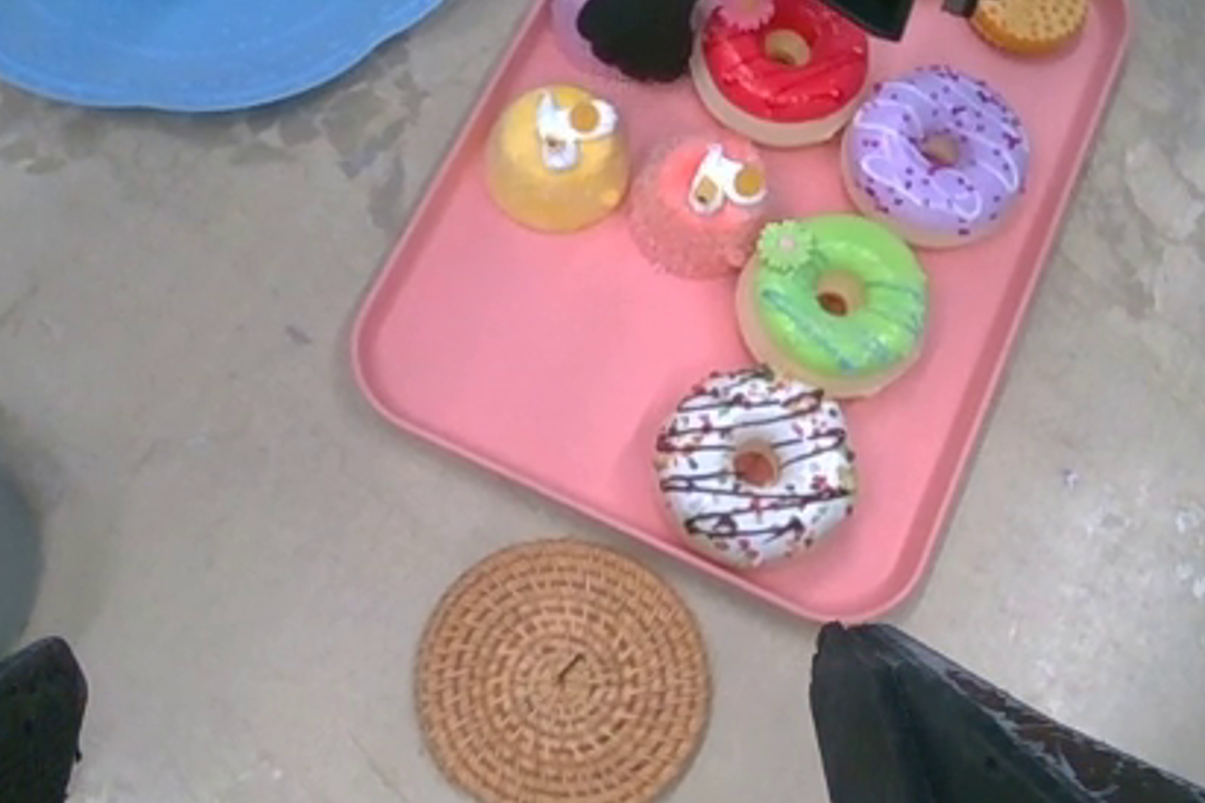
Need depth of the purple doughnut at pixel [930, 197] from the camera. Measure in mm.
458 millimeters
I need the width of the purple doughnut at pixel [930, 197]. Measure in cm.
6.5 centimeters
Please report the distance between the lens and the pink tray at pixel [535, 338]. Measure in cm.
46.9 centimeters
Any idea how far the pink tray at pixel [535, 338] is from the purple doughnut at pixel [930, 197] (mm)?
153 millimeters
